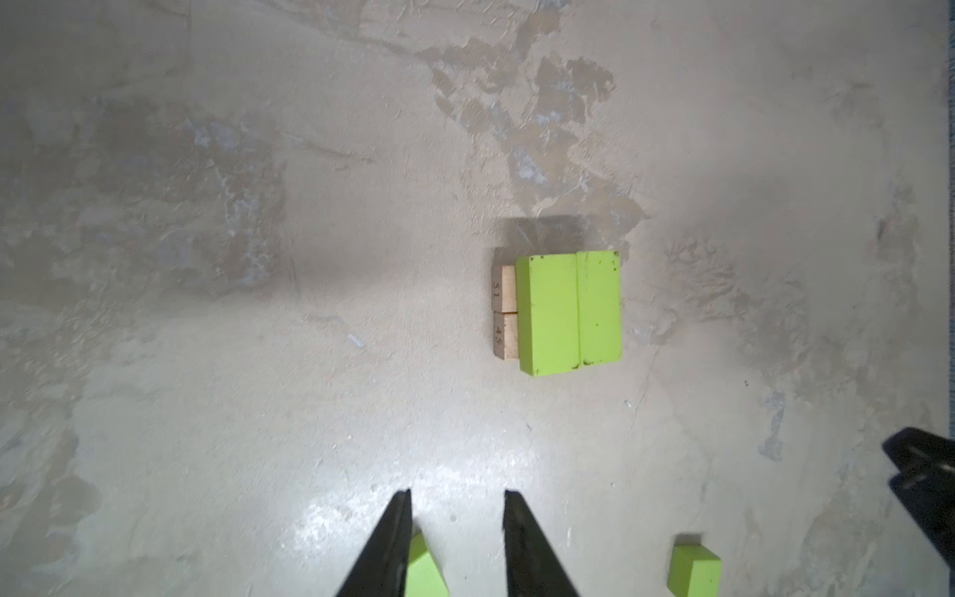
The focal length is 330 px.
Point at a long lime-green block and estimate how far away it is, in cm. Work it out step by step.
Position in the image: (694, 564)
Edges: (670, 571), (720, 571)
Apparent span = 720 - 670 = 50 px
Actual span ~ 3.5 cm
Distance from the camera = focal length * actual span / apparent span = 330 * 3.5 / 50 = 23.1 cm
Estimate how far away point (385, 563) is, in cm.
6.5
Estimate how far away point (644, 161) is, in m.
0.235
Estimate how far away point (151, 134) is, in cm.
14.8
